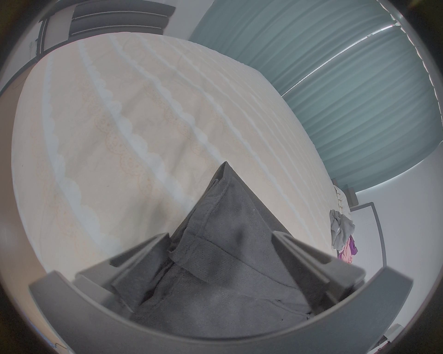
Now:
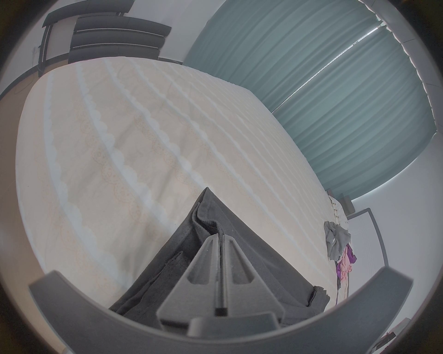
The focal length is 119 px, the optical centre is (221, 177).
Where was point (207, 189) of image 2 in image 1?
[226, 163]
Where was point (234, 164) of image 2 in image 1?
[250, 141]
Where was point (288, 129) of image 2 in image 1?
[298, 114]
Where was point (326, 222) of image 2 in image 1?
[332, 211]
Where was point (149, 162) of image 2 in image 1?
[162, 132]
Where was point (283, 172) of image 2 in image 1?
[295, 156]
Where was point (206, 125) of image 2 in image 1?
[220, 98]
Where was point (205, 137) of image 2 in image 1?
[220, 111]
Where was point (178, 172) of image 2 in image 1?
[194, 144]
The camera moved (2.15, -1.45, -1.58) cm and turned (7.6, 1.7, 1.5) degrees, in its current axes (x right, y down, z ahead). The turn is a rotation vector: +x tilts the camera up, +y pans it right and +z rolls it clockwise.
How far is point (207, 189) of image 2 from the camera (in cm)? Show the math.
Same point in image 1: (226, 163)
Lens distortion: small
Corrected for the turn = (226, 163) rotated by (-7.6, -1.7, -1.5) degrees = (222, 179)
Parallax in x = 222 - 207 = 15 px
Pixels from centre = 222 - 221 = 1 px
Depth = (focal length * move right - pixels from centre * move ahead) / parallax = (119 * 2.15 - 1 * (-1.58)) / 15 = (255.85 - (-1.58)) / 15 = 257.43 / 15 = 17.2 cm
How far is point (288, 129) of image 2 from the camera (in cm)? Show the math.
Same point in image 1: (298, 114)
Lens distortion: too large to triangulate
Depth by eye: about 131.8 cm
